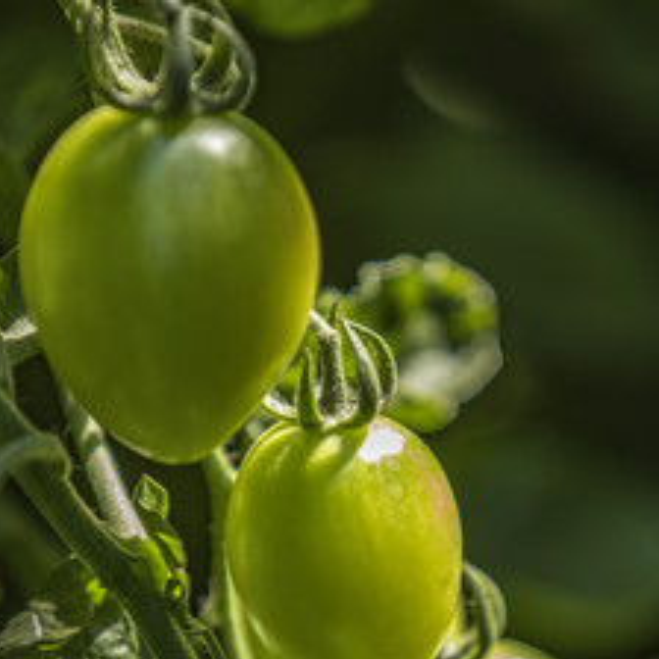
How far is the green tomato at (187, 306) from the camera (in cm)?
50.5
